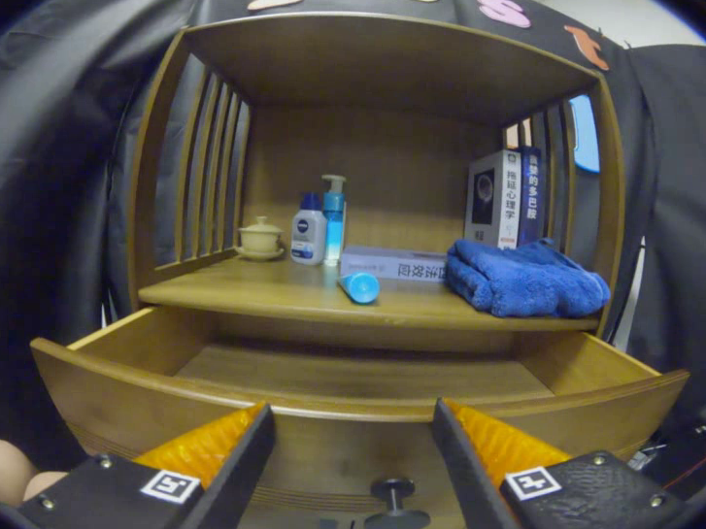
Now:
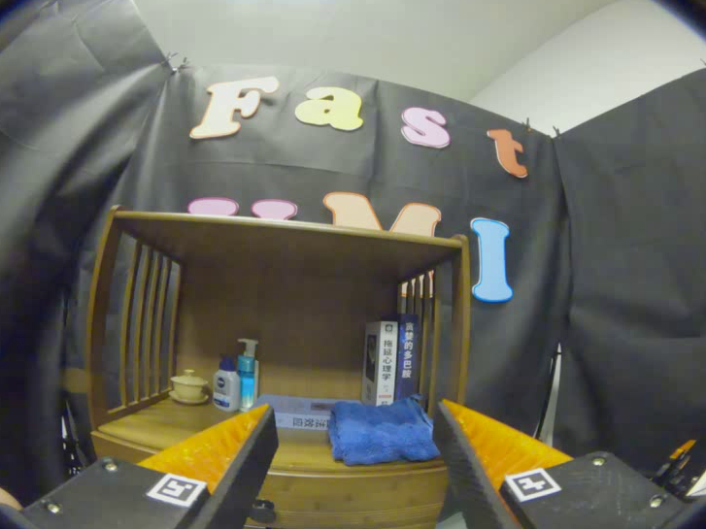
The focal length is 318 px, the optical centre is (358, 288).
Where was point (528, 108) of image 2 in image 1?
[595, 23]
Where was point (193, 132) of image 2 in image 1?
[251, 5]
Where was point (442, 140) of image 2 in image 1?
[522, 22]
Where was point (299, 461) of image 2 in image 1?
[431, 311]
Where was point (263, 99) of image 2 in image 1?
out of view
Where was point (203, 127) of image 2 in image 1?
[262, 1]
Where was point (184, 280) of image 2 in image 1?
[253, 123]
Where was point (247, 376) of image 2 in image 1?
[334, 218]
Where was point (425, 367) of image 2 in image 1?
[555, 210]
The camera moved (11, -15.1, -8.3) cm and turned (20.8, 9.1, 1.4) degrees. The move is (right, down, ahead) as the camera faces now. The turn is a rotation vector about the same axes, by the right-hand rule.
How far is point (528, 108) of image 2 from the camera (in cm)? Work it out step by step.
Same point in image 1: (595, 23)
Lens distortion: too large to triangulate
Depth by eye: about 132.1 cm
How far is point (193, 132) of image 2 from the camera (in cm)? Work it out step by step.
Same point in image 1: (251, 5)
Lens distortion: too large to triangulate
Depth by eye: about 88.6 cm
